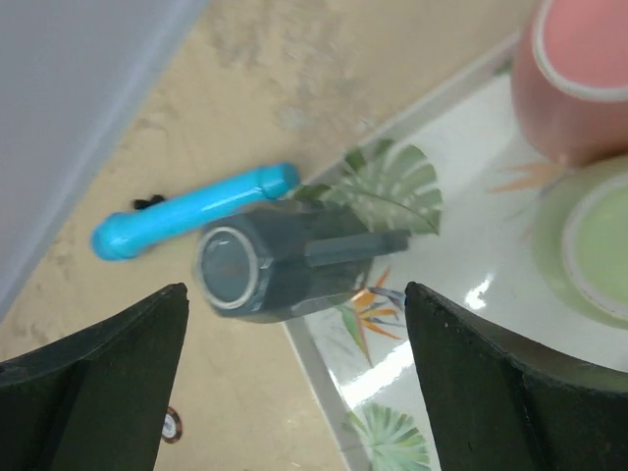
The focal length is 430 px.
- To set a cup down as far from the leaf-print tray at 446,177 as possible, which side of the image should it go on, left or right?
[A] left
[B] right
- [A] left
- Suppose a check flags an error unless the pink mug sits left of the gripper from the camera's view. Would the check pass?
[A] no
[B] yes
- [A] no
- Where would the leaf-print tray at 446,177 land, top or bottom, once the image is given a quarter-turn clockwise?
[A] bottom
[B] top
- [A] bottom
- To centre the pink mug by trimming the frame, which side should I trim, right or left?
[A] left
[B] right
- [A] left
